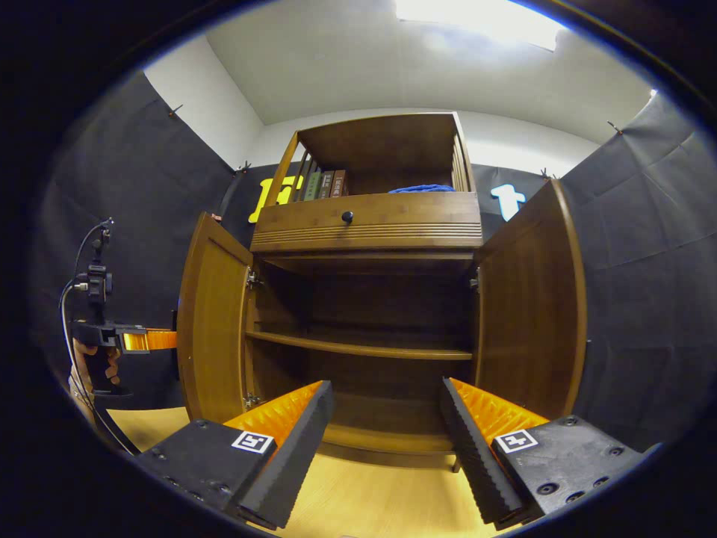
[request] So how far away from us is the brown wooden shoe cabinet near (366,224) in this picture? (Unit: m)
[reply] 0.499
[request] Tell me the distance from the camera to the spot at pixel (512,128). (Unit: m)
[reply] 1.725
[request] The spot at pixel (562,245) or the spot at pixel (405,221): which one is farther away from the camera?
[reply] spot at pixel (405,221)
